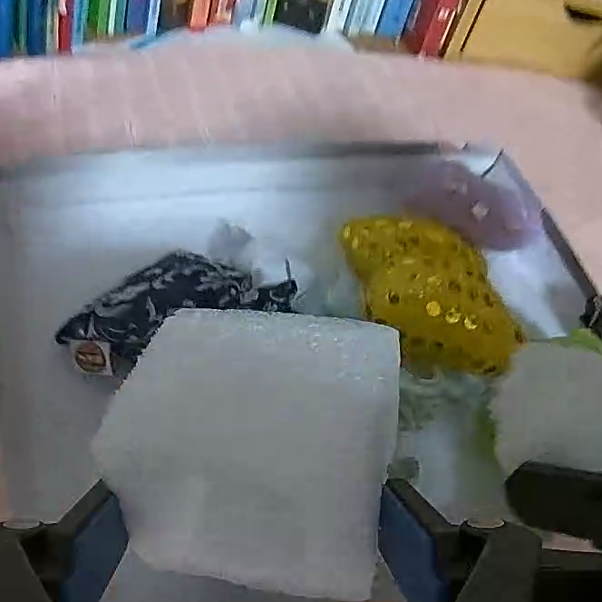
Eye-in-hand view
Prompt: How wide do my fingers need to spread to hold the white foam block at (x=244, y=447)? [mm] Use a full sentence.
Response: The white foam block at (x=244, y=447) has a width of 61 millimeters.

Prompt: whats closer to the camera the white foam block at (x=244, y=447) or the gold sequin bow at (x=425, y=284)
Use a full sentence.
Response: Looking at the white foam block at (x=244, y=447) and the gold sequin bow at (x=425, y=284), the camera sits closer to the white foam block.

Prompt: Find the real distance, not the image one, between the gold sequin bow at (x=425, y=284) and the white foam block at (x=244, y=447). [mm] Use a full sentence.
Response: The distance of the gold sequin bow at (x=425, y=284) from the white foam block at (x=244, y=447) is about 153 millimeters.

